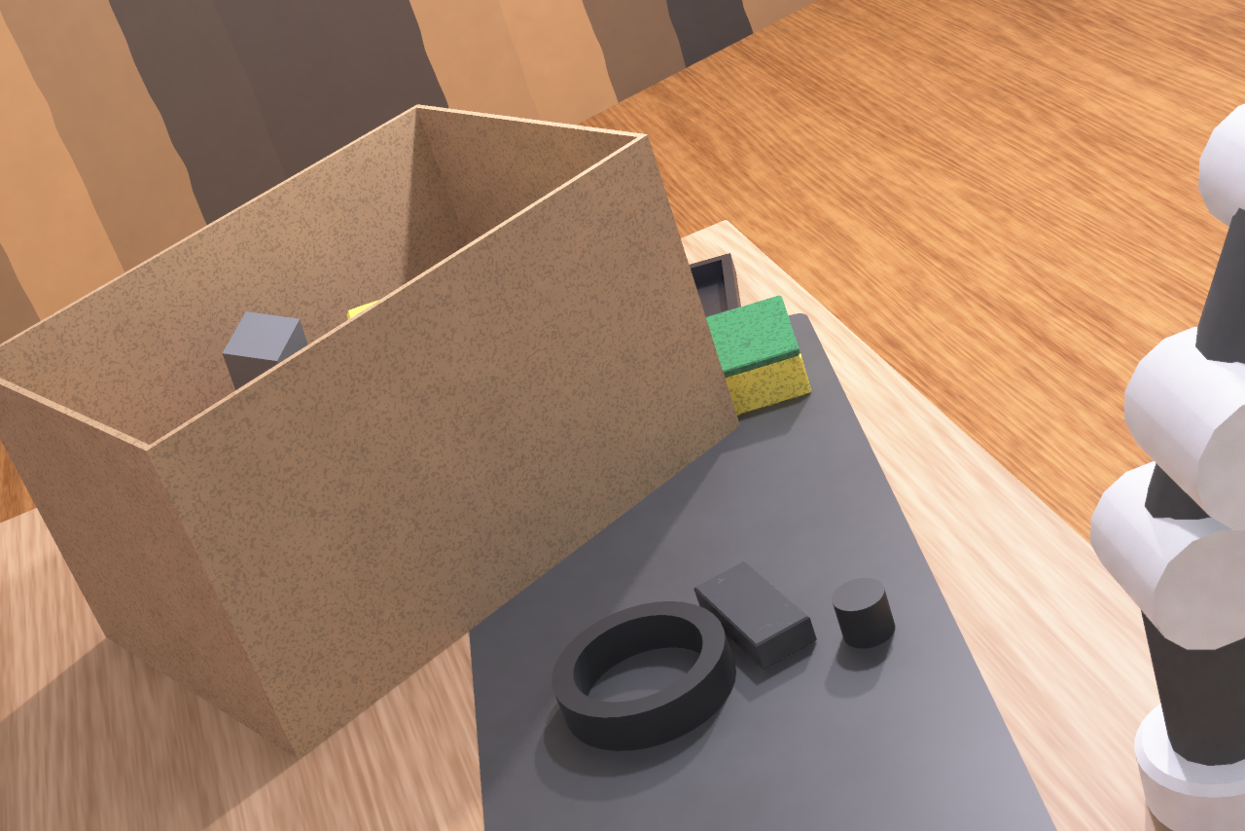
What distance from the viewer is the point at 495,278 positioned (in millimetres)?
1165

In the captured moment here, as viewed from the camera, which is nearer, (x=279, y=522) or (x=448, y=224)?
(x=279, y=522)

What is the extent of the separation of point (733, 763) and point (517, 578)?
0.251 metres

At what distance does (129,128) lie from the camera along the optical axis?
360.3 centimetres

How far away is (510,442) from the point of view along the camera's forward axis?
1197 mm

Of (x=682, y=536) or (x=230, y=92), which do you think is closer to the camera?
(x=682, y=536)

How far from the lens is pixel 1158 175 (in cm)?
306.4

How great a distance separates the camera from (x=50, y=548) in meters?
1.480

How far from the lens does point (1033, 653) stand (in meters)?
1.024

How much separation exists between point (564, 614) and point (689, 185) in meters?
2.488

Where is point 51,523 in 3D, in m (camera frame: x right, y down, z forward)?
(-0.377, 0.071, 1.278)

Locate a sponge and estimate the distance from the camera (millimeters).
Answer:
(759, 354), 1321 millimeters

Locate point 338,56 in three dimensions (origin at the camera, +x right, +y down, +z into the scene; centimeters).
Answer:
(-55.2, -69.7, 377.0)

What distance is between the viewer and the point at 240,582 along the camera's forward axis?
3.584 feet

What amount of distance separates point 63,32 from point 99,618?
2416 mm

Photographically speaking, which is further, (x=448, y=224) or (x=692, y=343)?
(x=448, y=224)

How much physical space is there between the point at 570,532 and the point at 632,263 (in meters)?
0.177

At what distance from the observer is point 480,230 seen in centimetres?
143.5
